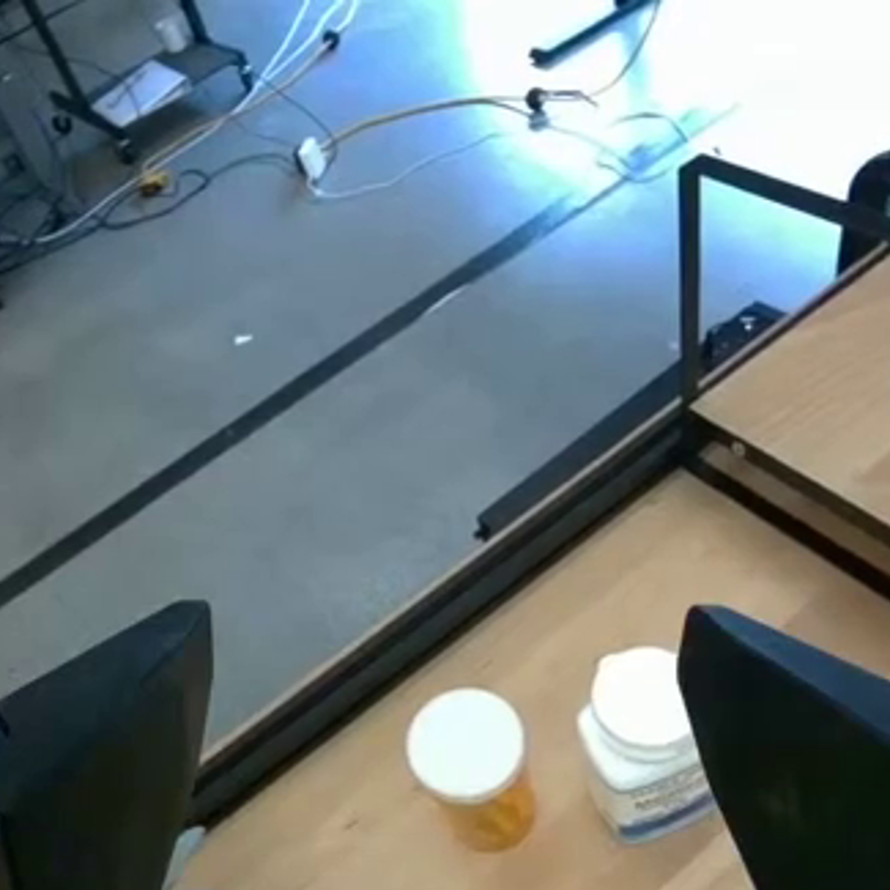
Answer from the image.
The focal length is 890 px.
To get my fingers lined up with the white bottle near x=644, y=740, which way and how far do I move sideways?
a) left 8.5 cm
b) right 8.5 cm
b) right 8.5 cm
tool tip to the orange bottle near x=472, y=770, in tool frame
a) right 2.8 cm, down 15.1 cm, forward 17.9 cm
b) right 2.8 cm, up 15.1 cm, forward 17.9 cm
c) left 2.8 cm, up 15.1 cm, forward 17.9 cm
d) left 2.8 cm, down 15.1 cm, forward 17.9 cm
a) right 2.8 cm, down 15.1 cm, forward 17.9 cm
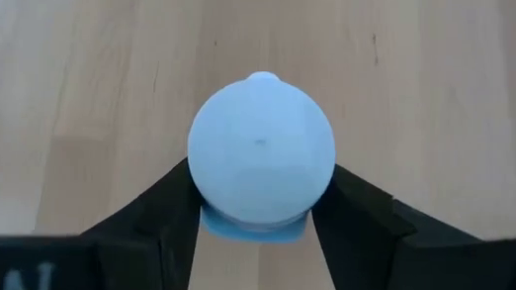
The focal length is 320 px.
To get my fingers lined up with the white cap near x=204, y=182, which way and how far do I move sideways (centimetres)?
Left 1.6 cm.
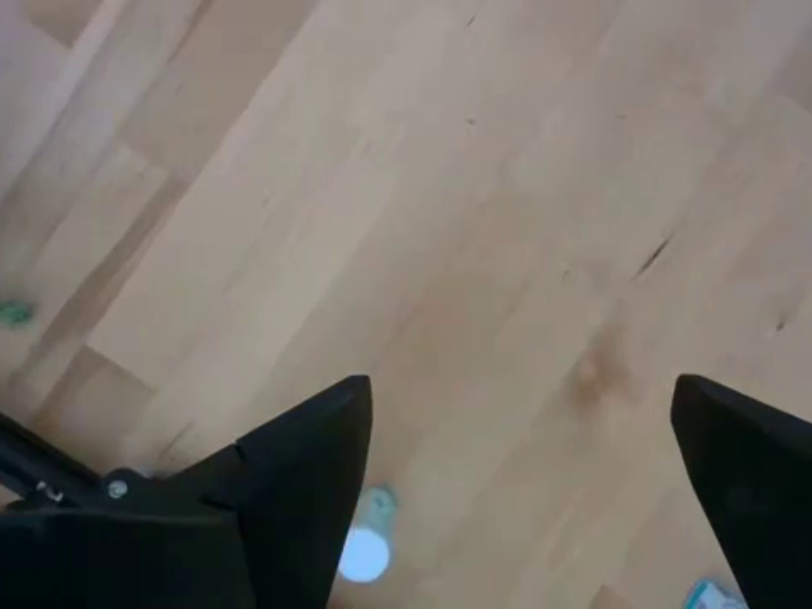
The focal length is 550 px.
To get my fingers lined up with the small pale green bottle near x=367, y=542, which way and how far do I move sideways?
a) left 5.9 cm
b) right 5.9 cm
a) left 5.9 cm
